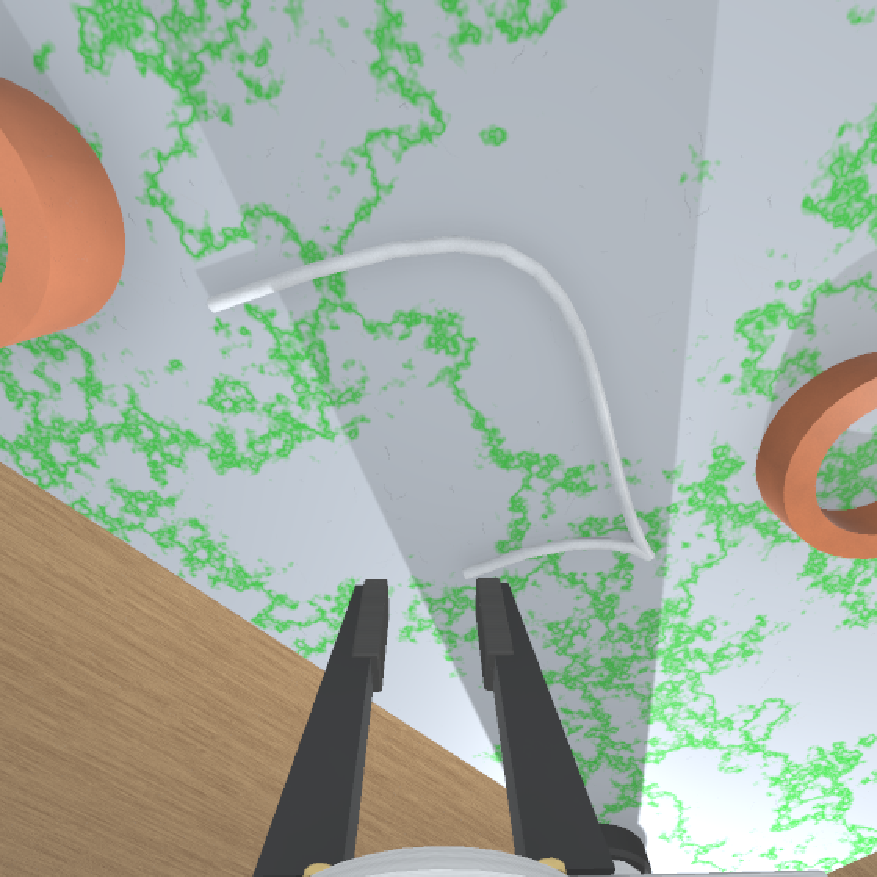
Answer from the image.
Q1. How far apart are the fingertips and the point at (160, 522)? Answer in a sentence.
A1. The point at (160, 522) is located 20.7 cm from the end effector's fingertips.

Q2. The point at (617, 234) - up or down from the gripper's centerline in the wrist image? Answer in a sentence.
A2. As shown by the wrist cam, the gripper reaches the point at (617, 234) in aim by moving up.

Q3. how far away is the point at (617, 234) from the camera in this shot
Answer in a sentence.
A3. The camera sees the point at (617, 234) at a depth of 22.6 cm.

